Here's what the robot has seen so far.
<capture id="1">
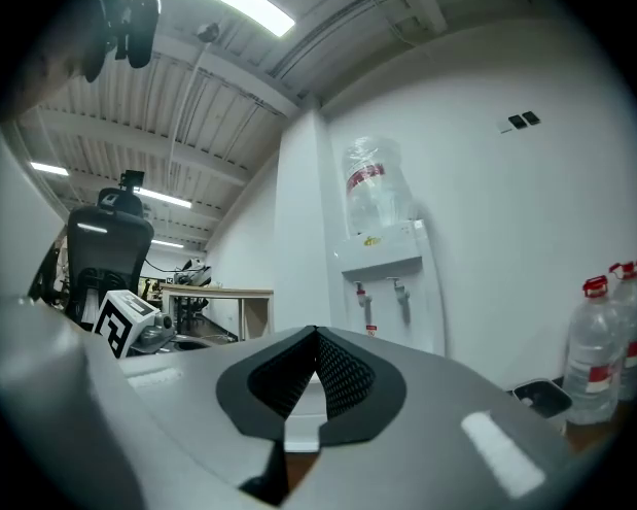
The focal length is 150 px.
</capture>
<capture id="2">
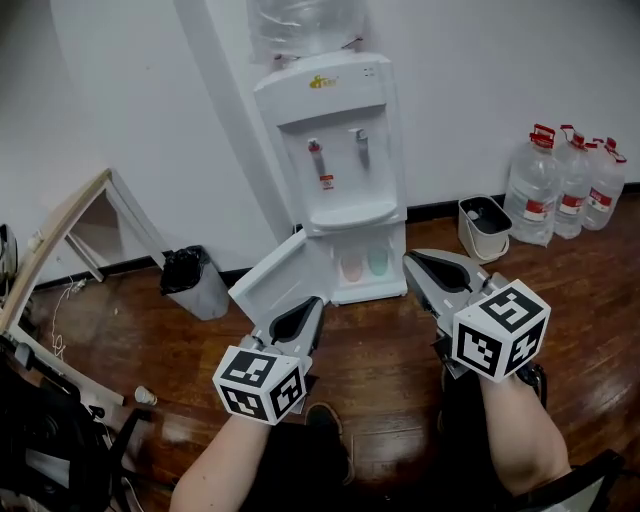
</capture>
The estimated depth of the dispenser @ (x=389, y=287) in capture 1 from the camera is 16.7 in.
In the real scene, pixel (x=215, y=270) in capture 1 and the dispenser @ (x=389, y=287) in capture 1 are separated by 162.8 in, point to point.
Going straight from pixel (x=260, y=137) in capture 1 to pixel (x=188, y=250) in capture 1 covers 181.2 in.
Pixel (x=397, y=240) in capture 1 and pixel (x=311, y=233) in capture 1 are 24.0 in apart.
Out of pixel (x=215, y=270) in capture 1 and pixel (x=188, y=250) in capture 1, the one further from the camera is pixel (x=188, y=250) in capture 1.
